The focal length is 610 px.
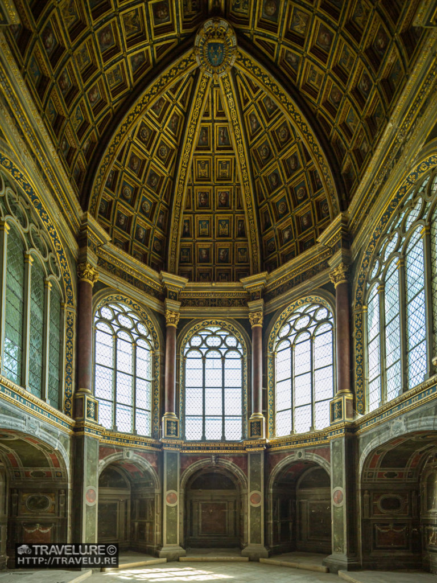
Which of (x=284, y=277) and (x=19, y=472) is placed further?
(x=284, y=277)

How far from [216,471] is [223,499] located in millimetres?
1240

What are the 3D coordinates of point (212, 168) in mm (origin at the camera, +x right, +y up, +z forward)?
(-282, 5779, 28531)

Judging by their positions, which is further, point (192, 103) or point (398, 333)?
point (192, 103)

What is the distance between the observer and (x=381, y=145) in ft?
62.6

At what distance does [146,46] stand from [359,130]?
336 inches

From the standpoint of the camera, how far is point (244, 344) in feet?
91.7

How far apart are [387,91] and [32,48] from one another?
1087 centimetres

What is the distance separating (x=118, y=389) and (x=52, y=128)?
35.5 feet

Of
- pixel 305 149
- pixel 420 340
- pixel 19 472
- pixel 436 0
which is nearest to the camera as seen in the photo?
pixel 436 0

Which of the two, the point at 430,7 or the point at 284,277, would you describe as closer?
the point at 430,7

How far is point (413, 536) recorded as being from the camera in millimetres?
19797

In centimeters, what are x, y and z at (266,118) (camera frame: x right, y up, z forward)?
(206, 751, 2625)

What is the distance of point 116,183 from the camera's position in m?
26.0

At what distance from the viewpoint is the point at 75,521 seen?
802 inches

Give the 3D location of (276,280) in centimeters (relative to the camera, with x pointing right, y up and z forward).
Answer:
(265, 50, 2748)

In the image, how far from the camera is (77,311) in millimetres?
22719

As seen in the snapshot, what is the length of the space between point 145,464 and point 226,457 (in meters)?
3.58

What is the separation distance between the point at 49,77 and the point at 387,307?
13.0 metres

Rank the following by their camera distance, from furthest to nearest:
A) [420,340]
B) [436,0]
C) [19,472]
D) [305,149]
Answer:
[305,149]
[19,472]
[420,340]
[436,0]

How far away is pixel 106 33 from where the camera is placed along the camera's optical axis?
21.0 metres

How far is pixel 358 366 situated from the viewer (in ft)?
71.5

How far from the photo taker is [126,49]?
22109mm
